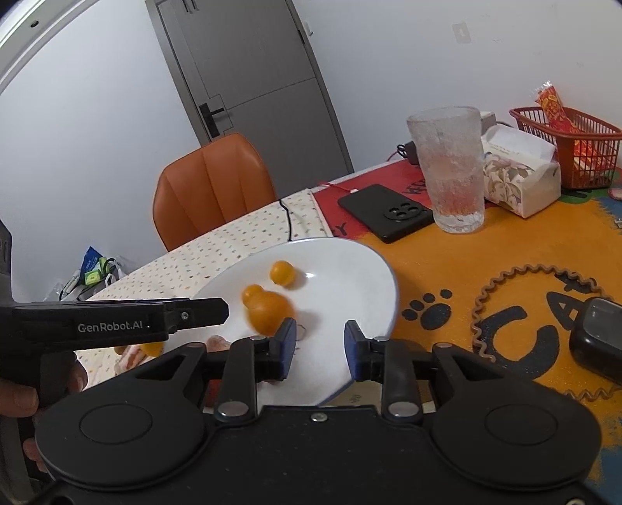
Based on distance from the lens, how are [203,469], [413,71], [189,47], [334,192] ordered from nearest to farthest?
[203,469] → [334,192] → [413,71] → [189,47]

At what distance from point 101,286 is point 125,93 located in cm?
135.5

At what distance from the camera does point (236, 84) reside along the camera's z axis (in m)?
1.55

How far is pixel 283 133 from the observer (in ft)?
5.79

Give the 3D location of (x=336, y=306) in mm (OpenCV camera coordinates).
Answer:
(15, 43, 244)

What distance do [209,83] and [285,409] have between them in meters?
1.95

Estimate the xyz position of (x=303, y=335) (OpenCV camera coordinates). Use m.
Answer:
(-0.014, 0.066, 0.237)

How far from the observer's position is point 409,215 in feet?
1.10

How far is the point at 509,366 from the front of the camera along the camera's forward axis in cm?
15.2

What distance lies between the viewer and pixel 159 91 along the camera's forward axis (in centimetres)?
143.0

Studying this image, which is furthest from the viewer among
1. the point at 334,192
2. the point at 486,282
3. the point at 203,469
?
the point at 334,192

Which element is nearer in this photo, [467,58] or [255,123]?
[467,58]

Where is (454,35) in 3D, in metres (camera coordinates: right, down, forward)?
(0.334, -0.549, 0.505)

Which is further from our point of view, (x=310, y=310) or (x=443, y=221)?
(x=443, y=221)

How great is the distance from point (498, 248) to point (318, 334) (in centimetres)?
19.2

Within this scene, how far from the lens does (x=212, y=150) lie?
0.98 m

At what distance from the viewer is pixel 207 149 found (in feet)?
3.24

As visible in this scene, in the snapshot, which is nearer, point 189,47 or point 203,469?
point 203,469

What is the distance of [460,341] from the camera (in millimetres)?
186

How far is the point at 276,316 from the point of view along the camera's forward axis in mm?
233

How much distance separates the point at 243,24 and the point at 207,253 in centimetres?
174.1

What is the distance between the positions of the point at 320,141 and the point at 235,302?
1765 millimetres

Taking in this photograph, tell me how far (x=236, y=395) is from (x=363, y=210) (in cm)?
35.0
